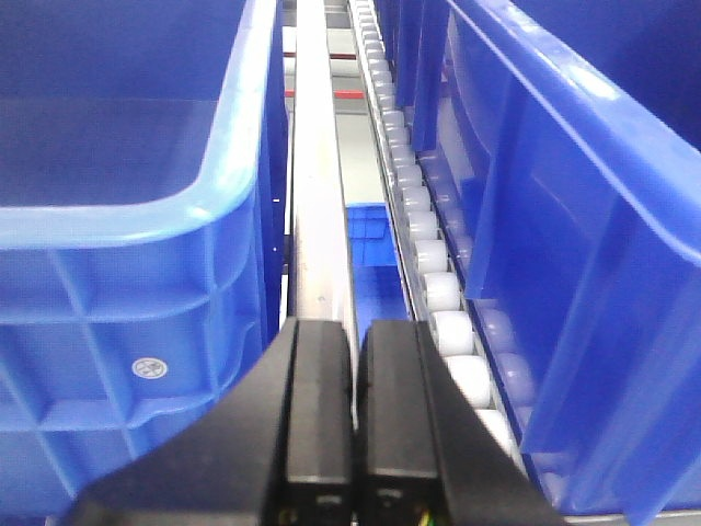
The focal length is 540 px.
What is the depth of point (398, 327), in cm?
10.7
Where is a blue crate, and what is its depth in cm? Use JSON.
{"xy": [133, 219], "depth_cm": 13.0}
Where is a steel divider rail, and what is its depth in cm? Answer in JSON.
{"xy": [320, 209], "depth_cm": 37.2}
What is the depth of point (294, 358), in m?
0.098
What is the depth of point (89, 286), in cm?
14.0
